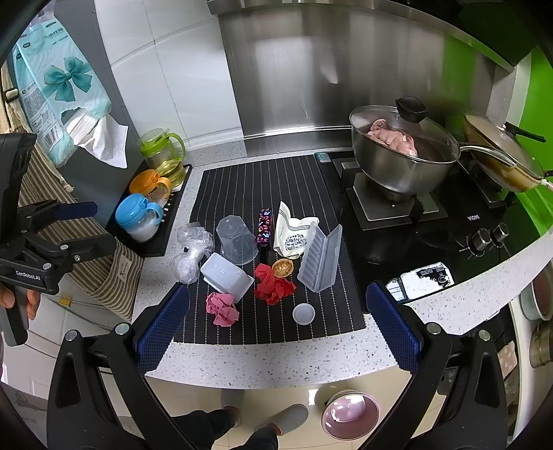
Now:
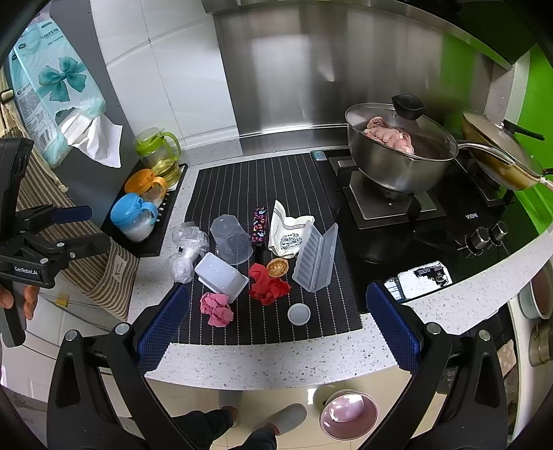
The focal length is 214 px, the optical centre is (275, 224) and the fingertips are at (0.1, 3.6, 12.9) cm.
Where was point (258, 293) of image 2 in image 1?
[263, 292]
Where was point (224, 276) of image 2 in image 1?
[230, 276]
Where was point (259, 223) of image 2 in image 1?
[264, 223]
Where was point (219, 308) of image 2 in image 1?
[225, 307]
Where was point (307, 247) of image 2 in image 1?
[312, 248]
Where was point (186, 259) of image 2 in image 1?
[191, 260]
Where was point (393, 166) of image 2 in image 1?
[396, 168]
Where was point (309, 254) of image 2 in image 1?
[313, 255]
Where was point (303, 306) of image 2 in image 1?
[308, 306]
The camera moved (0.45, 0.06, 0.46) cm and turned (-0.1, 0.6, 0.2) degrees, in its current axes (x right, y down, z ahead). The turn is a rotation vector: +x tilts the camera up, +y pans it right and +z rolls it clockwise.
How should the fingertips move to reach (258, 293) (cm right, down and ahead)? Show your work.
Match in image 1: (263, 292)
Lens distortion: small
Without the rotation = (263, 292) rotated by (0.1, -0.6, -0.2) degrees = (261, 292)
Shift in x = 261 - 258 = 3 px, too small to triangulate
Estimated depth ≈ 28.5 cm
Right of the camera ≈ -2.4 cm
Down from the camera ≈ 9.5 cm
Offset = (right, down, depth) - fingertips = (-2.4, 9.5, 28.5) - (0.1, 3.6, 12.9) = (-2.5, 5.9, 15.6) cm
Between the fingers? no
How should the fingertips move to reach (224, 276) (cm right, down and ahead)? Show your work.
Match in image 1: (230, 276)
Lens distortion: small
Without the rotation = (230, 276) rotated by (0.1, -0.6, -0.2) degrees = (228, 276)
Shift in x = 228 - 224 = 4 px, too small to triangulate
Estimated depth ≈ 30.5 cm
Right of the camera ≈ -7.6 cm
Down from the camera ≈ 7.7 cm
Offset = (right, down, depth) - fingertips = (-7.6, 7.7, 30.5) - (0.1, 3.6, 12.9) = (-7.7, 4.1, 17.6) cm
Between the fingers? no
